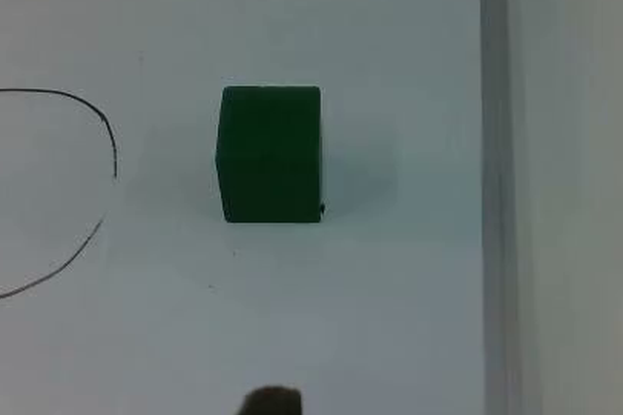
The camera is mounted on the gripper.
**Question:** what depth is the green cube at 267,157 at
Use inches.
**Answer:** About 17.0 in.

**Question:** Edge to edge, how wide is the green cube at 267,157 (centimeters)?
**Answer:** Looks like 4.8 cm.

